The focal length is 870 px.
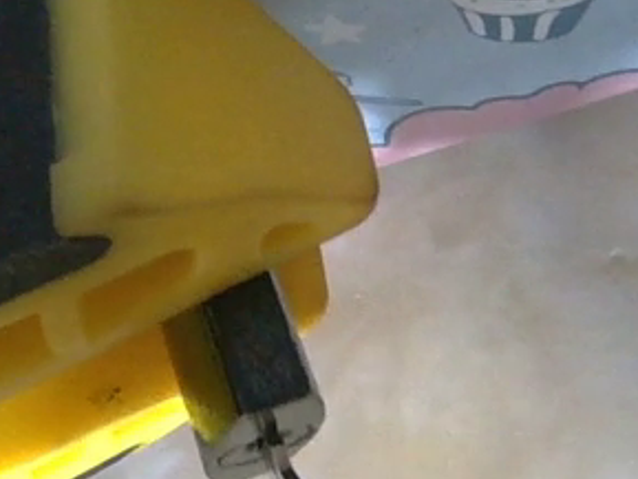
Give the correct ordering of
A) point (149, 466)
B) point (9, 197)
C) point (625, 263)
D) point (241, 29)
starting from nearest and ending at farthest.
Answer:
1. point (9, 197)
2. point (241, 29)
3. point (625, 263)
4. point (149, 466)

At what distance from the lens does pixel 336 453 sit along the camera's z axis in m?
0.142

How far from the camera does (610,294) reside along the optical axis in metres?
0.121

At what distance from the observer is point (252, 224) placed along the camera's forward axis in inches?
3.08

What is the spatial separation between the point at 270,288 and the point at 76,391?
24 millimetres

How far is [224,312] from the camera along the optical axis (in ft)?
0.284

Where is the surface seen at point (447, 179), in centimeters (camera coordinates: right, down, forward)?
(2.1, -1.0, 14.4)

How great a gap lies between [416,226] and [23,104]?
0.089 m

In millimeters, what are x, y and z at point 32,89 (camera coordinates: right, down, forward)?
(-21, -11, 65)

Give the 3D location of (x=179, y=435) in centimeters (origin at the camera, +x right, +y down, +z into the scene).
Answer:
(-2.6, 3.7, 16.5)

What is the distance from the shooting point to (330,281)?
0.153 meters

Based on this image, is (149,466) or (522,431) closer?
(522,431)

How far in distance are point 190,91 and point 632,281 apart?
0.074 m

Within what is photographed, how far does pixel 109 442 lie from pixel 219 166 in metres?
0.046

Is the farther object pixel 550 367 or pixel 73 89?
pixel 550 367

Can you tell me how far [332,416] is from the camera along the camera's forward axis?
0.145 m

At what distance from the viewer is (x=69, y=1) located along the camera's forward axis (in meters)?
0.068

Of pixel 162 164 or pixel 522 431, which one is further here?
pixel 522 431

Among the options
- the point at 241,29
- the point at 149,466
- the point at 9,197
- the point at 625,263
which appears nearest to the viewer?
the point at 9,197

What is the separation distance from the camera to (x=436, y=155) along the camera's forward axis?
146 mm

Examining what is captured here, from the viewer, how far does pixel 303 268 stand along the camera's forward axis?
0.323ft

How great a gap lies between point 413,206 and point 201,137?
0.079 m
